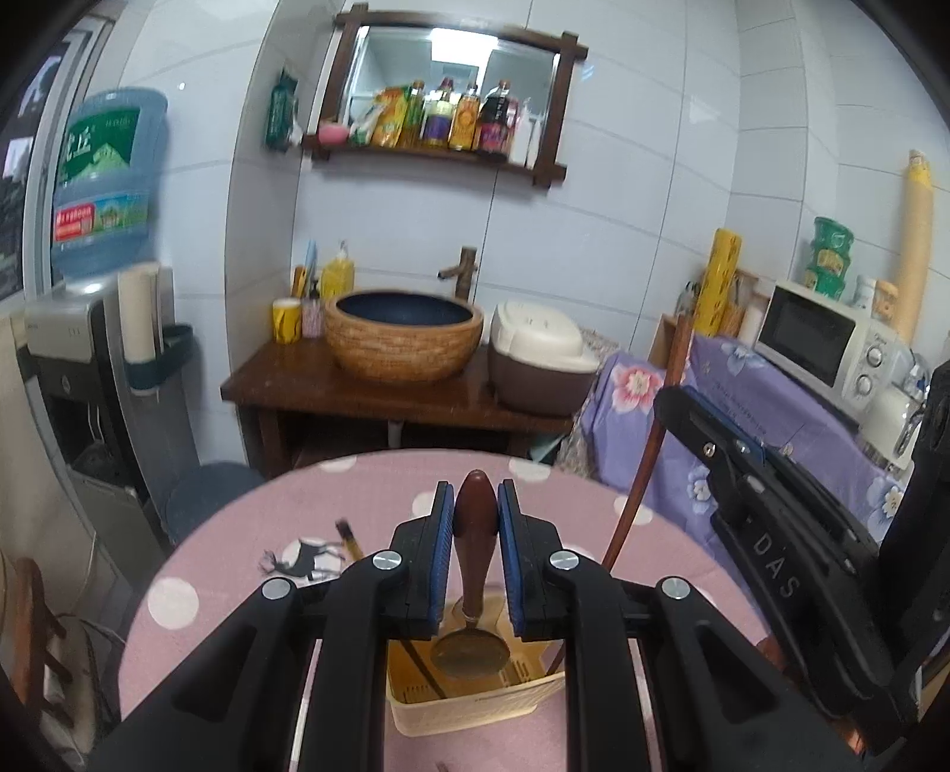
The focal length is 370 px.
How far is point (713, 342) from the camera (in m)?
0.929
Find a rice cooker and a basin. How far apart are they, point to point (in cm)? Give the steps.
Rice cooker: pixel (541, 363), depth ≈ 68.4 cm
Basin: pixel (404, 339), depth ≈ 69.5 cm
Offset in the image plane ≈ 26.7 cm
Depth offset = 69.5 - 68.4 = 1.1 cm
Total distance = √(offset in the image plane² + depth offset²) = √(26.7² + 1.1²) = 26.7 cm
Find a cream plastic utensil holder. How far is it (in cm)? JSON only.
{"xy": [475, 701], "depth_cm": 15.6}
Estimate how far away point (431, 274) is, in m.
1.053
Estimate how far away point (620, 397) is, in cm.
78.8
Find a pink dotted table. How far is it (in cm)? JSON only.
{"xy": [238, 565], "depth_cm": 32.4}
